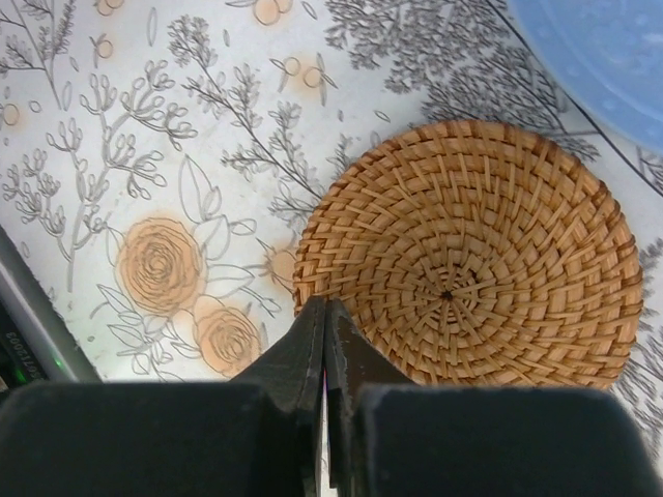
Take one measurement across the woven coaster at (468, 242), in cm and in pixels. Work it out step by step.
Real span ≈ 10.0 cm
Edges: (298, 248), (638, 257)
Span in pixels = √((638 − 298)² + (257 − 248)²) = 340 px
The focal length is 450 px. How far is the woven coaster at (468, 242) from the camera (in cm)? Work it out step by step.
Depth = focal length × real span / span in pixels = 450 × 10.0 / 340 = 13.2 cm
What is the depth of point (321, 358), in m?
0.094
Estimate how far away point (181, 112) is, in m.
0.170
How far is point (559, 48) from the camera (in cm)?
11.4
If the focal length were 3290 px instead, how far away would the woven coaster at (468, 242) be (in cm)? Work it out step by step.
Depth = focal length × real span / span in pixels = 3290 × 10.0 / 340 = 96.8 cm
